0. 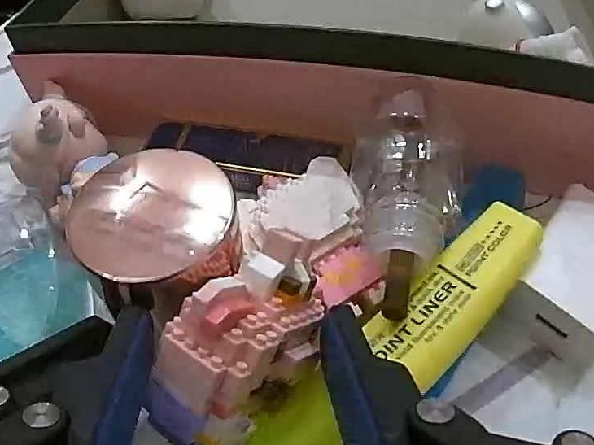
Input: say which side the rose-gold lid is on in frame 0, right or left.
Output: Left
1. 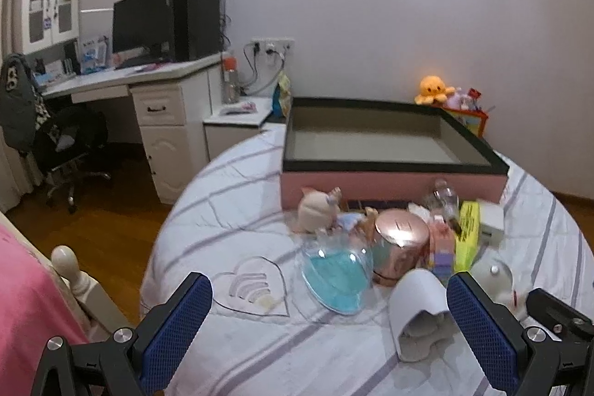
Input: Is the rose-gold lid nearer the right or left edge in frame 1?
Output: Right
